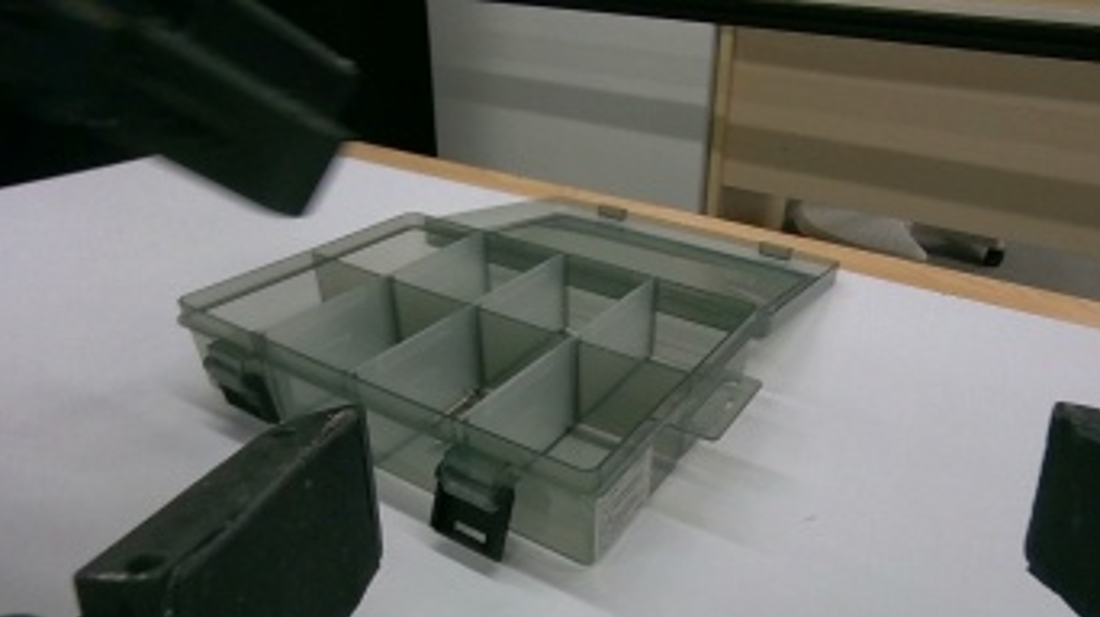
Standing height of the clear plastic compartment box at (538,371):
1.7 inches.
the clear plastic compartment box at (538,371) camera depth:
9.6 inches.
